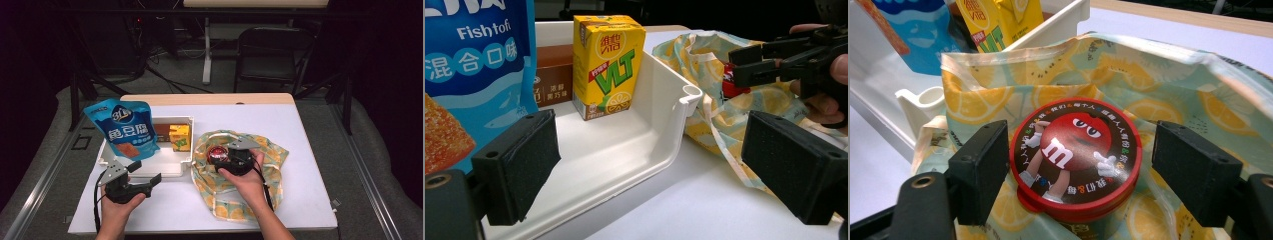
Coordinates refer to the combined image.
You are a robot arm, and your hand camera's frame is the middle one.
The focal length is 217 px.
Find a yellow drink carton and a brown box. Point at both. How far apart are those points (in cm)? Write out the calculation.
Yellow drink carton: at (609, 64), depth: about 22.5 cm
Brown box: at (554, 75), depth: about 24.4 cm
Offset across the image: about 6.5 cm
Depth offset = 24.4 - 22.5 = 1.9 cm
Straight-line distance = sqrt(offset across the image^2 + depth offset^2) = sqrt(6.5^2 + 1.9^2) = 6.8 cm
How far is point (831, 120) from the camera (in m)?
0.24
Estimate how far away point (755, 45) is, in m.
0.28
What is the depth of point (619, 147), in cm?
23.8
